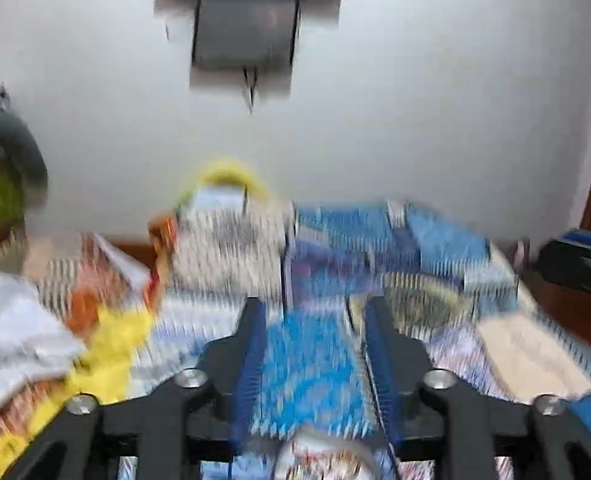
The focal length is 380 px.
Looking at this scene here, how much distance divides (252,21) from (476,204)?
1.410 m

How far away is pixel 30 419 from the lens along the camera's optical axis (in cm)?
45.1

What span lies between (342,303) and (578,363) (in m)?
0.406

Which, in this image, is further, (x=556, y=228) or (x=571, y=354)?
(x=556, y=228)

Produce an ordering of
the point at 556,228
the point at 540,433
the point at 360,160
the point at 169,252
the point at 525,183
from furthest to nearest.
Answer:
1. the point at 556,228
2. the point at 525,183
3. the point at 360,160
4. the point at 169,252
5. the point at 540,433

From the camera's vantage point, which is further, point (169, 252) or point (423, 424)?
point (169, 252)

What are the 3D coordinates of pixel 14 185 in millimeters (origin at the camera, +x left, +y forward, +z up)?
(1265, 1319, 217)

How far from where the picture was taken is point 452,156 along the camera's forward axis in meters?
1.669

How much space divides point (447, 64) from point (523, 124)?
568 millimetres

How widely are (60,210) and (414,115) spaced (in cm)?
170.7

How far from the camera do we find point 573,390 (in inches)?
14.15

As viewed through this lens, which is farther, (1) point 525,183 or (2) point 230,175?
(1) point 525,183

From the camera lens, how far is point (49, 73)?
4.119 feet

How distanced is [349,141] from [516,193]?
3.391ft

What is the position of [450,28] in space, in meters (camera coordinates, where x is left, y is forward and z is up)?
(-0.697, 1.400, 0.955)

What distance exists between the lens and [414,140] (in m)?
1.611

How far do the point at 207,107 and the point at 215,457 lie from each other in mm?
1527

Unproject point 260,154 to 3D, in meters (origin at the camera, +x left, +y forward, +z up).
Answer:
(0.149, 1.553, 0.359)

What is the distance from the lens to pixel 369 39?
139.4 centimetres

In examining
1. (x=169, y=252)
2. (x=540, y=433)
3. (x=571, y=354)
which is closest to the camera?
(x=540, y=433)

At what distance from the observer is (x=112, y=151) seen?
1451 mm

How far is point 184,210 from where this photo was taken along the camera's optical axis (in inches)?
29.83

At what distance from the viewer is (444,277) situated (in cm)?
77.8
